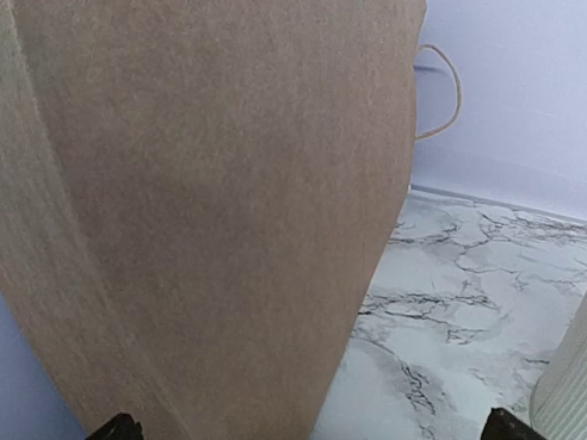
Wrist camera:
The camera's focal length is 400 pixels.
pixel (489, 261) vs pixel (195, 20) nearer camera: Pixel (195, 20).
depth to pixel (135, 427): 3.6 inches.
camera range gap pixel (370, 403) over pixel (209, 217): 4.5 inches.
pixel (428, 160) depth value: 18.2 inches.
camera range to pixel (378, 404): 8.9 inches.
